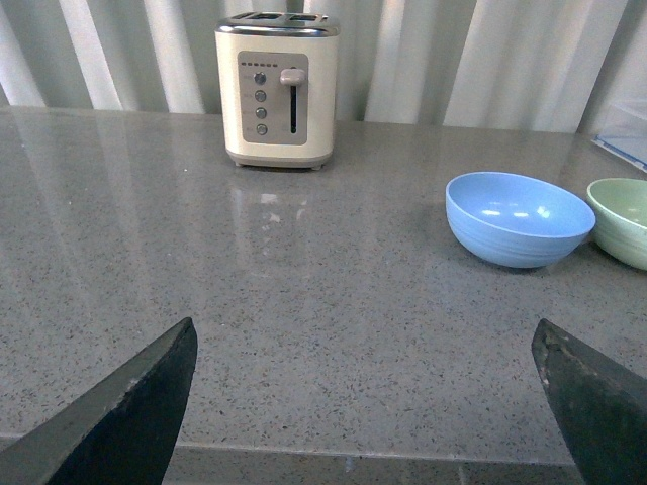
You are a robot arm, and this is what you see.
<question>Quick one: depth of the point at (355, 169)?</question>
<answer>58.7 cm.</answer>
<question>If I'm looking through this camera, how far away is the point at (314, 210)?</question>
<answer>47.2 cm.</answer>
<question>Compute the depth of the point at (34, 16) in camera coordinates.</question>
<answer>72.7 cm.</answer>
